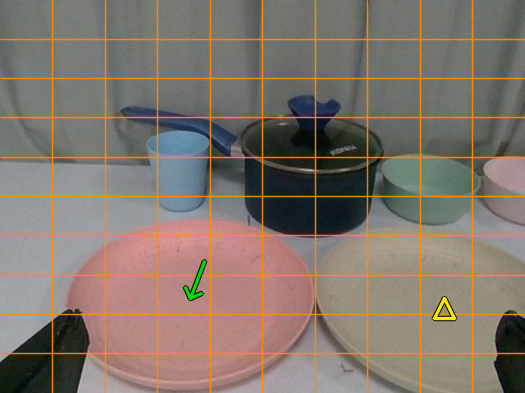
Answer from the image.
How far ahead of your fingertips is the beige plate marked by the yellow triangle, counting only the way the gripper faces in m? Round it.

0.29 m

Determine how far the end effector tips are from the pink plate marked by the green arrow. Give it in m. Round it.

0.40 m

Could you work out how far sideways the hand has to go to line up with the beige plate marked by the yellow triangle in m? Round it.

0.19 m right

